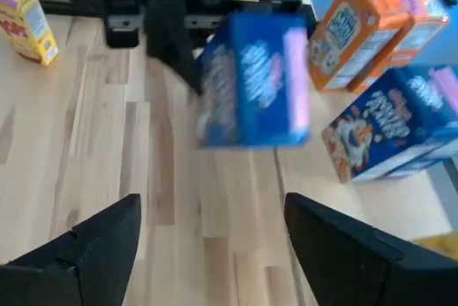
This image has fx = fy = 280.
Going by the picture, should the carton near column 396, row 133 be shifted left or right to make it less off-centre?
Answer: left
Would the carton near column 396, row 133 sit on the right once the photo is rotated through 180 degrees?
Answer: no
